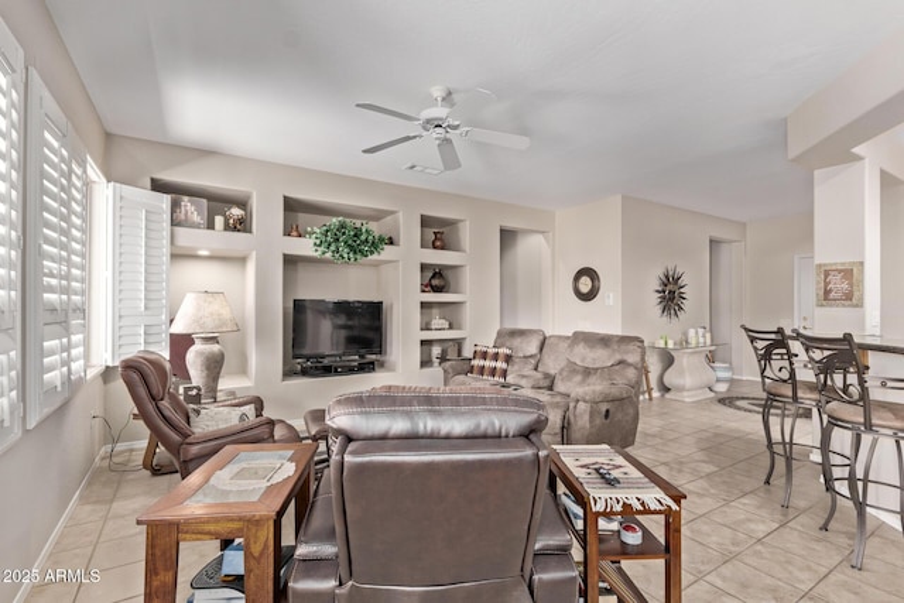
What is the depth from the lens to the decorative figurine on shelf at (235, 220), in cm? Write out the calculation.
Opposite edges: (235, 205), (235, 231)
Real size parallel to the image plane ≈ 25.8 cm
Size in the image = 231 − 205 = 26 px
Focal length ≈ 440 px
Distance = focal length × real size ÷ size in the image = 440 × 25.8 ÷ 26 = 436.6 cm
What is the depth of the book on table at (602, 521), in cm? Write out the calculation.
Opposite edges: (559, 499), (619, 528)
Real size parallel to the image plane ≈ 25.4 cm
Size in the image = √((619 − 559)² + (528 − 499)²) = 67 px
Distance = focal length × real size ÷ size in the image = 440 × 25.4 ÷ 67 = 166.8 cm
